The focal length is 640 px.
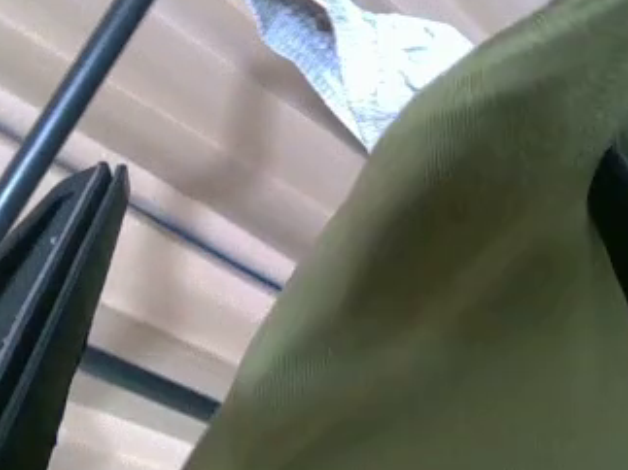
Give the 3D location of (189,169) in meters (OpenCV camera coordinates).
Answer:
(-0.140, -0.073, 0.702)

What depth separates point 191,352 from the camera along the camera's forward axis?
773mm

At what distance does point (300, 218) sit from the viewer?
0.800 m

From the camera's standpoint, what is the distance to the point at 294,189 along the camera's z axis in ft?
2.588

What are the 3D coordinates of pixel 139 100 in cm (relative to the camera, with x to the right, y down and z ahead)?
(-18.5, -14.3, 65.9)

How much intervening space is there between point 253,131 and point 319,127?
8.7cm

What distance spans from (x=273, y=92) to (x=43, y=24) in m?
0.251

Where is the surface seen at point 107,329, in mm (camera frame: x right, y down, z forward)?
(-238, 108, 728)

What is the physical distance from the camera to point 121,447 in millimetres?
711

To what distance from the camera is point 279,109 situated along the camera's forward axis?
0.734 m

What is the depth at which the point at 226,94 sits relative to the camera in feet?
2.296

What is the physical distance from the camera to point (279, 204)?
2.523 feet

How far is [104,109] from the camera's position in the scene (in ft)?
2.098

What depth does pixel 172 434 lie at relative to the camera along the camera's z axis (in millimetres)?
736
